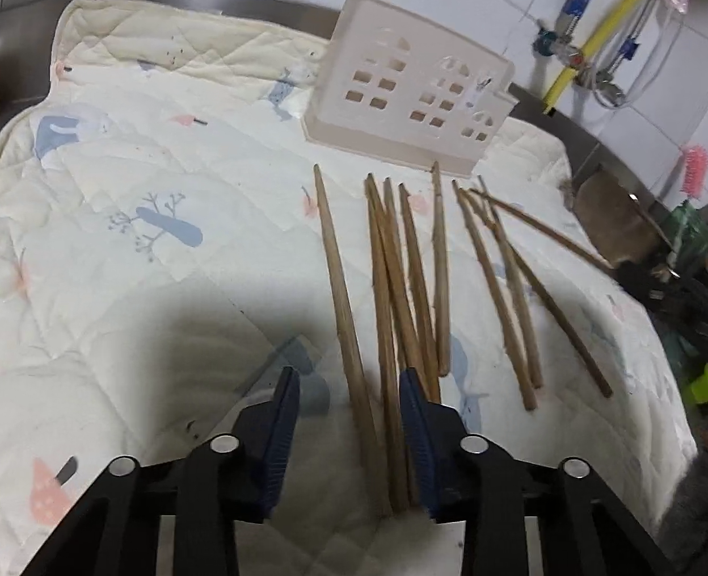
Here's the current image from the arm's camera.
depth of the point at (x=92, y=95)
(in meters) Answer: The point at (x=92, y=95) sits about 0.216 meters away.
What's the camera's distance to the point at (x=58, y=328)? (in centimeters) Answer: The depth is 11.7 centimeters.
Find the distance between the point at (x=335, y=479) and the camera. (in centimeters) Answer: Its depth is about 12.8 centimeters.
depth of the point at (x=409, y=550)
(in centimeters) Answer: Roughly 11.6 centimeters from the viewpoint.
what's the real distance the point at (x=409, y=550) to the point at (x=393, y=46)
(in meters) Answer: About 0.322 meters.
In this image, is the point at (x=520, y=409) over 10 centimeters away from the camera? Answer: yes
